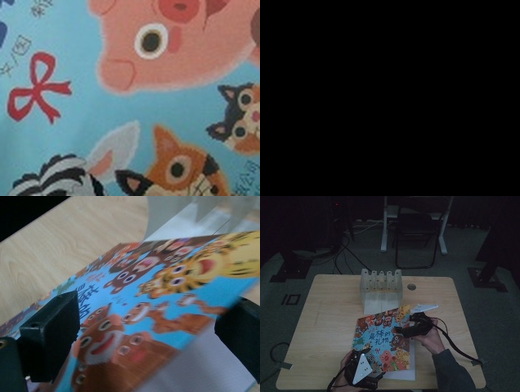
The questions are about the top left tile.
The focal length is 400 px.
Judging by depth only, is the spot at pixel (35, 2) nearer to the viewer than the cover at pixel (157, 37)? no
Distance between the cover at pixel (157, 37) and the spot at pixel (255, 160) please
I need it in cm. 3.4
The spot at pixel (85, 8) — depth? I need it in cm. 10.2
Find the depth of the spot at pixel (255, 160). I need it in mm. 77
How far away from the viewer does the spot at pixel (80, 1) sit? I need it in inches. 4.1
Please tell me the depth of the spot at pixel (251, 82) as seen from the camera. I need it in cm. 8.0
